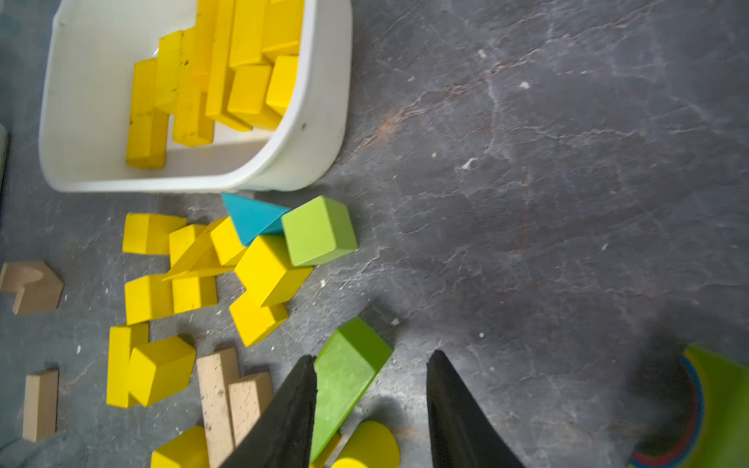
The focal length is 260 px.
Query: is the blue block more right than the gripper fingers
Return a boolean.
Result: false
Query: From the wrist camera view, how far is the green cube located at <318, 229> from the fingertips?
Result: 7.6 cm
Query: How far are the fingers' ends from the short yellow cylinder?
Result: 6.9 cm
Query: Given the gripper's current pointing direction, how far ahead of the fingertips is the blue block?
Result: 8.5 cm
